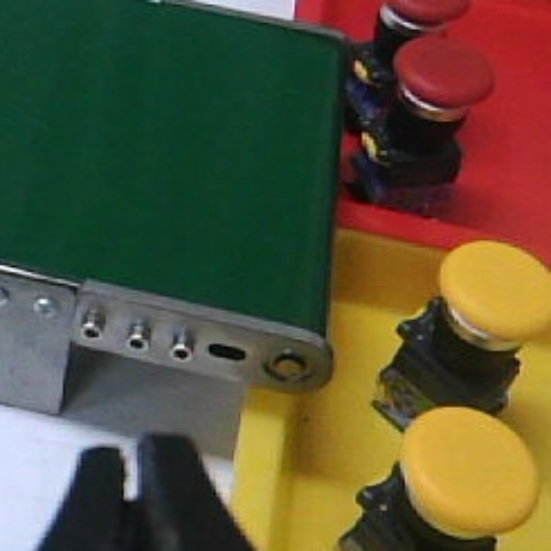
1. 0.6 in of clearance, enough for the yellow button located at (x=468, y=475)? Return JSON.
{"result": false}
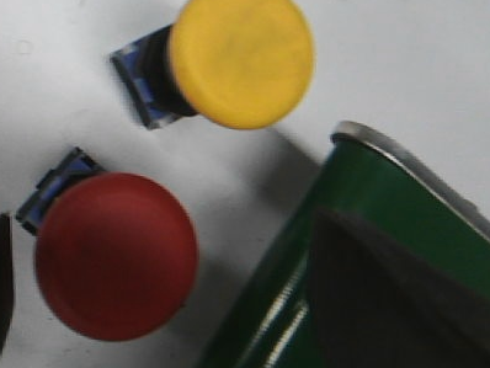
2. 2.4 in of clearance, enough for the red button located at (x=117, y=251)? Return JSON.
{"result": true}
